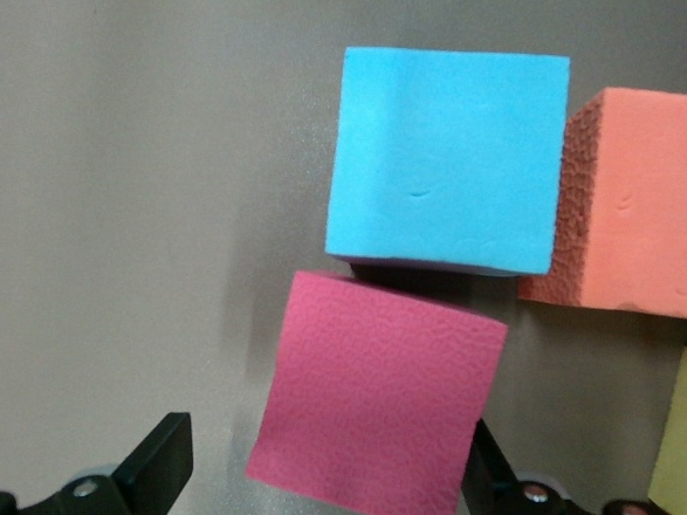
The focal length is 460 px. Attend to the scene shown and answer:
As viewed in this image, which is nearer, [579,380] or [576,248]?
[576,248]

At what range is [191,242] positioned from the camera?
0.19m

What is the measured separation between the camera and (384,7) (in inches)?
7.36

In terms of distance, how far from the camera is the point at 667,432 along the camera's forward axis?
0.16 m

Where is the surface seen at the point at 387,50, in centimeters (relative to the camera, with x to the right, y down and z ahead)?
(1.2, -5.7, 12.5)

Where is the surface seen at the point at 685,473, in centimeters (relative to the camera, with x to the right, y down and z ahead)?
(11.8, 7.4, 15.0)

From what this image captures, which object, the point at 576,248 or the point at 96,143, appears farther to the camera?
the point at 96,143

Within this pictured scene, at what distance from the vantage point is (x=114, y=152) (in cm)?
19.8

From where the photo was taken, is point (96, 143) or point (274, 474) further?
point (96, 143)

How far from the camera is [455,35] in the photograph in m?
0.18

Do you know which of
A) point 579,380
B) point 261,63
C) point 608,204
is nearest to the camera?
point 608,204

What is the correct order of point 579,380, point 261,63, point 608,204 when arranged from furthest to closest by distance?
point 261,63, point 579,380, point 608,204

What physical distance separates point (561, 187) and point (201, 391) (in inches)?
6.19

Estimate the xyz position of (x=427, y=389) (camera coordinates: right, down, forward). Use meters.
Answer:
(0.023, 0.035, 0.120)

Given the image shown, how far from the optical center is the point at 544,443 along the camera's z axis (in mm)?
172

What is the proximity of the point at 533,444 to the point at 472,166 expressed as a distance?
117 millimetres

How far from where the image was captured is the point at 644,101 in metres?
0.12

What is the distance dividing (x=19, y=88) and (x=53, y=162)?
0.121ft

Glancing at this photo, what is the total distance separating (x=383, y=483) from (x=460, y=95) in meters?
0.11

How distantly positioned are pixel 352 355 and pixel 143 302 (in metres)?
0.11

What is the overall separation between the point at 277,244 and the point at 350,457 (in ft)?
0.31

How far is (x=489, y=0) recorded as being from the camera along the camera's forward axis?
0.598ft

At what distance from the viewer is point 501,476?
113mm
